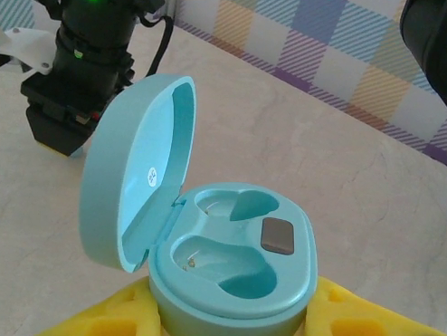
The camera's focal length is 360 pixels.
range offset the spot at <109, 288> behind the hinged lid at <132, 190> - 0.222 m
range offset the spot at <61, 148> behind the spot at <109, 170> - 0.292 m
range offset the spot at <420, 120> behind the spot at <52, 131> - 0.336 m
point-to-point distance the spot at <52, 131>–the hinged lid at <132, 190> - 0.287 m
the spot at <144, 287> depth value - 0.079 m
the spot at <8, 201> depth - 0.357 m
